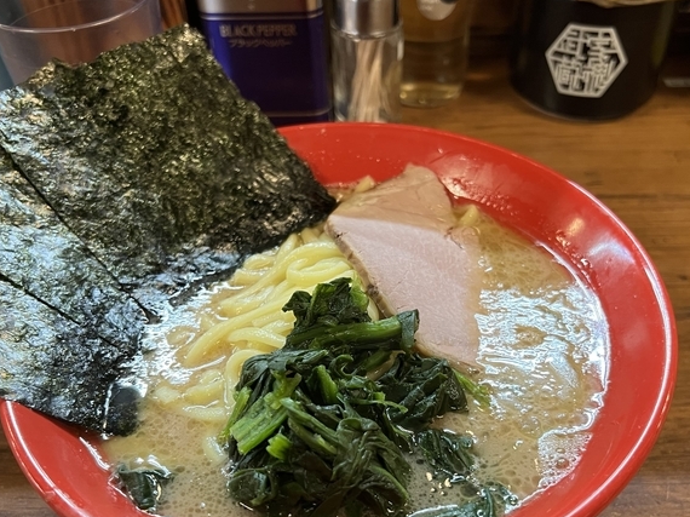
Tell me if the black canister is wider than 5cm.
Yep
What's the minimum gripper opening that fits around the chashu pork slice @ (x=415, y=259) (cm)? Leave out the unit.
4.6
